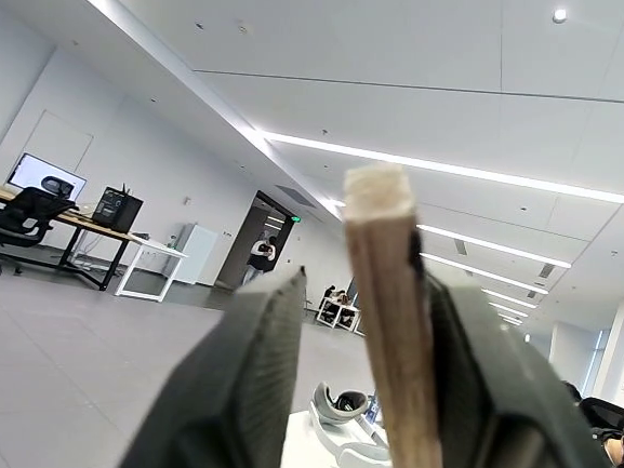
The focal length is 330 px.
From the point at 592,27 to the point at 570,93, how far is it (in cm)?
42.4

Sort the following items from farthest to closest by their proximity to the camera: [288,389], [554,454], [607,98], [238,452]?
[607,98] → [288,389] → [238,452] → [554,454]

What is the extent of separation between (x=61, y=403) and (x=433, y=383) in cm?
220.5

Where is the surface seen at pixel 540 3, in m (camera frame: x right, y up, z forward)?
(1.132, 1.143, 1.618)

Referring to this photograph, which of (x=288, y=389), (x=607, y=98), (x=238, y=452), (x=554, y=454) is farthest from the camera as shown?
(x=607, y=98)

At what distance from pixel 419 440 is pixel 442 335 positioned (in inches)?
1.13

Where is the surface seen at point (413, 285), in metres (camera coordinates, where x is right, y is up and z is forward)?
(0.021, -0.011, 0.067)

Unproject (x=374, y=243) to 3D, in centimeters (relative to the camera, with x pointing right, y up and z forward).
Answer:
(1.3, -0.2, 6.7)

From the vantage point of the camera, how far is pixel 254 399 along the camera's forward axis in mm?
67

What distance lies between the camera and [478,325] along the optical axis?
5.9 cm

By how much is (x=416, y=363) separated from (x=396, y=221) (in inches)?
1.26

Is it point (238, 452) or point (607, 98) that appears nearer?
point (238, 452)

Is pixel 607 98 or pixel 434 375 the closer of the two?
pixel 434 375

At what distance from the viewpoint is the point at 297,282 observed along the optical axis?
0.293 feet

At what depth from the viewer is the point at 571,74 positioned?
1.82 metres

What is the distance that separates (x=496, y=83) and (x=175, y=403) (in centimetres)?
258.7

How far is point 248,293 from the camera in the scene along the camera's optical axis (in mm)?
78

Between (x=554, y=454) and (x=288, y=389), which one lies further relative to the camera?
(x=288, y=389)

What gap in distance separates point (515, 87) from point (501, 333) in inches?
100.25

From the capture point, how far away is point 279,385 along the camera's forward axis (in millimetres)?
80

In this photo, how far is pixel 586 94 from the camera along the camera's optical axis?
1.87 m

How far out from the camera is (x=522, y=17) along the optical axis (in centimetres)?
171.1

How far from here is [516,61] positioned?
1918mm
